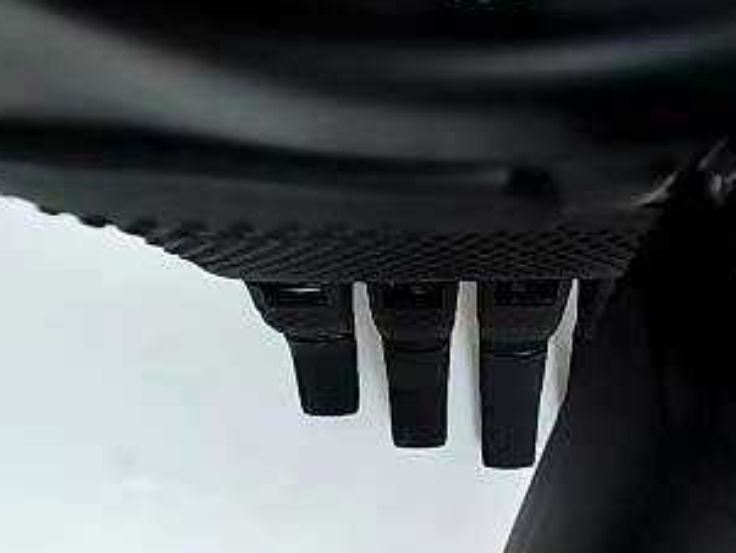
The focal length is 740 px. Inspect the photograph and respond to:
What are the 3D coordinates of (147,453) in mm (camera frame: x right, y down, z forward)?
(-67, 55, 230)

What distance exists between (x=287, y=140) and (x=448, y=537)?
18.2 centimetres

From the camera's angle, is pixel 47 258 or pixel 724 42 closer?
pixel 724 42

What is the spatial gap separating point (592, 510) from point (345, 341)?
0.12m

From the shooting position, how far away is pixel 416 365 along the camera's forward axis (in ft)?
0.56

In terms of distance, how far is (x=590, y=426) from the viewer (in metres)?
0.06

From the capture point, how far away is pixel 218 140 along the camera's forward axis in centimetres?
6.7

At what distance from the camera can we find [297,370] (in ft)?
0.59

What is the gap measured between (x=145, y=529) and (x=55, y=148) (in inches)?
7.66

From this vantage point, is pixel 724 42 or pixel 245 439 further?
pixel 245 439

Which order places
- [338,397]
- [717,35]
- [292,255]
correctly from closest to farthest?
[717,35]
[292,255]
[338,397]

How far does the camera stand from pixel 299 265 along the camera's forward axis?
0.10 m

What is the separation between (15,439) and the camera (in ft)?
0.77

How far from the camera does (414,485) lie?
218 millimetres

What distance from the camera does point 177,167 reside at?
0.07 metres

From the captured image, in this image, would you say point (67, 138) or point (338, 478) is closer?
point (67, 138)

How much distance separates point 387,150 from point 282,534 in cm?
19.1

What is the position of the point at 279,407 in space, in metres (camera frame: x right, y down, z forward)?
(-0.026, 0.039, 0.220)

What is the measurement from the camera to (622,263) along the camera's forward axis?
9.2 cm

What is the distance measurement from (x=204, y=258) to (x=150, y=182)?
2.5 cm

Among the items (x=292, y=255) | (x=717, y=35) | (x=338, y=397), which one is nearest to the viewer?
(x=717, y=35)

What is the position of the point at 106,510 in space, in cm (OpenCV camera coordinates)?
(-8.3, 7.4, 23.6)

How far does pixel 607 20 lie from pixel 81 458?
0.22 meters
